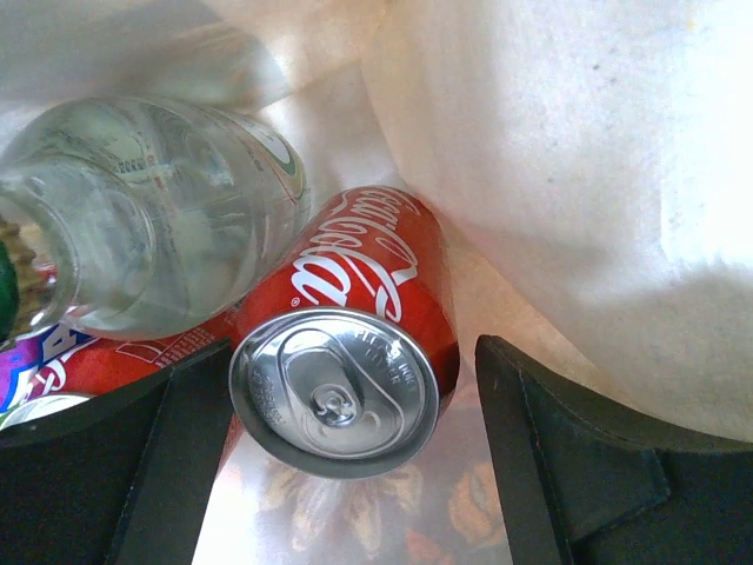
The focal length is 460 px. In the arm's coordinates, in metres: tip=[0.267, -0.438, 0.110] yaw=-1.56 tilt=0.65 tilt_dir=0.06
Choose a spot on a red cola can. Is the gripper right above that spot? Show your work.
Red cola can: pixel (346, 359)
Where the gripper would land: (358, 345)
Offset right in the picture ≈ -0.001 m
Offset up in the picture ≈ 0.007 m (measured parallel to the ground, though from here the point appears below the landing spot)
Picture right, in the arm's axes = (cos(yaw), sin(yaw)) = (cos(-1.56), sin(-1.56)) = (0.011, -1.000)
Picture up, in the arm's axes = (-sin(yaw), cos(yaw)) = (1.000, 0.011)
Move = offset right * picture right + offset up * picture up = -0.001 * (0.011, -1.000) + 0.007 * (1.000, 0.011) = (0.007, 0.001) m
New position = tip + move = (0.267, -0.438) + (0.007, 0.001) = (0.274, -0.437) m
Distance to move = sqrt(0.007^2 + 0.001^2) = 0.007 m
Lined up (within 0.02 m)? 0.007 < 0.02, so yes
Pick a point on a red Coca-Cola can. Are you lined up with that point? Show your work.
Red Coca-Cola can: pixel (100, 365)
Where the gripper would land: (358, 345)
Offset right in the picture ≈ -0.074 m
Offset up in the picture ≈ 0.000 m
Picture right, in the arm's axes = (cos(yaw), sin(yaw)) = (cos(-1.56), sin(-1.56)) = (0.011, -1.000)
Picture up, in the arm's axes = (-sin(yaw), cos(yaw)) = (1.000, 0.011)
Move = offset right * picture right + offset up * picture up = -0.074 * (0.011, -1.000) + 0.000 * (1.000, 0.011) = (-0.001, 0.074) m
New position = tip + move = (0.267, -0.438) + (-0.001, 0.074) = (0.266, -0.364) m
Distance to move = sqrt((-0.001)^2 + 0.074^2) = 0.074 m
Lined up (within 0.02 m)? 0.074 >= 0.02, so no
